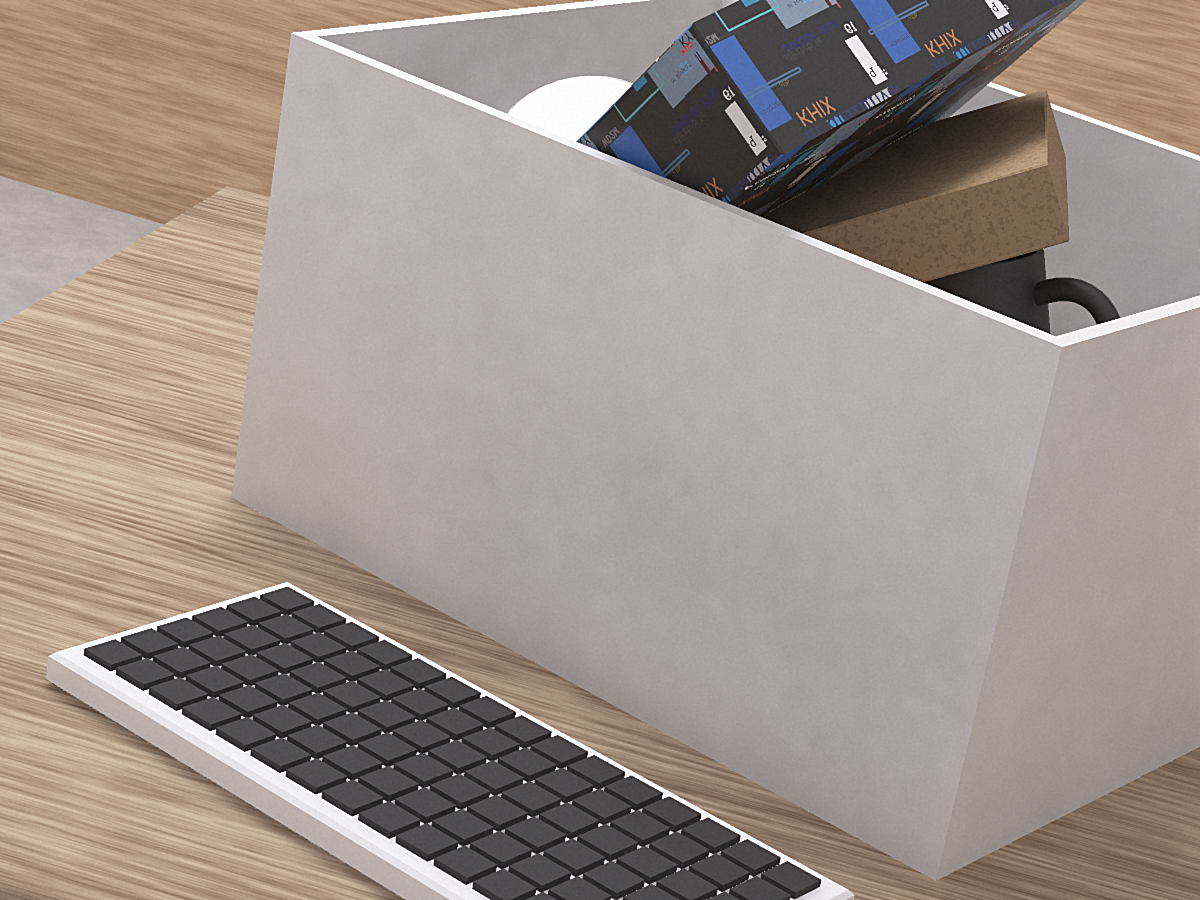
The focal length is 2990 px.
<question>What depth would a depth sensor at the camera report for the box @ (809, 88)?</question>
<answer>1152 mm</answer>
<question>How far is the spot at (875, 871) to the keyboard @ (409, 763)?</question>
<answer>183 mm</answer>
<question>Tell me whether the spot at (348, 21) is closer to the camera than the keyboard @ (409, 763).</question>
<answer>No</answer>
